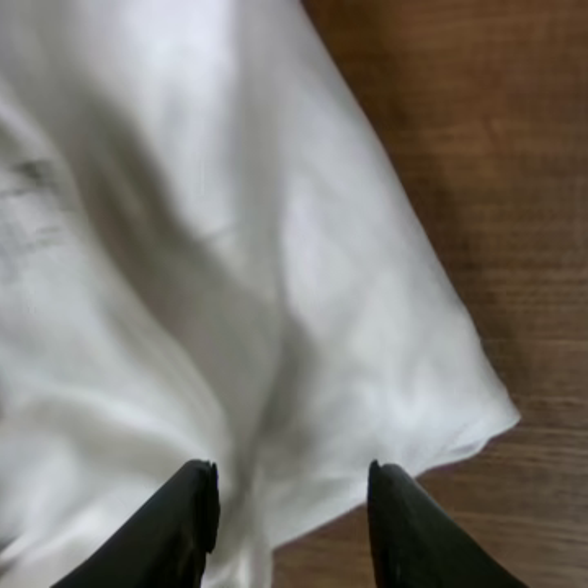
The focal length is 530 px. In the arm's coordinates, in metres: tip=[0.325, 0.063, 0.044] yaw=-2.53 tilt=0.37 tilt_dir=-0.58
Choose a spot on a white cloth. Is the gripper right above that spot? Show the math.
White cloth: pixel (113, 286)
Spot straight below the gripper: (318, 407)
Gap right in the image ≈ -0.057 m
Gap up in the image ≈ 0.032 m
Image right, in the arm's axes = (cos(yaw), sin(yaw)) = (cos(-2.53), sin(-2.53)) = (-0.819, -0.574)
Image up, in the arm's axes = (-sin(yaw), cos(yaw)) = (0.574, -0.819)
Move = gap right × image right + gap up × image up = -0.057 × (-0.819, -0.574) + 0.032 × (0.574, -0.819) = (0.065, 0.007) m
Target = tip + move = (0.325, 0.063) + (0.065, 0.007) = (0.390, 0.070) m
Length of the move = √(0.065² + 0.007²) = 0.065 m
Lined up (within 0.02 m)? 0.065 ≥ 0.02, so no
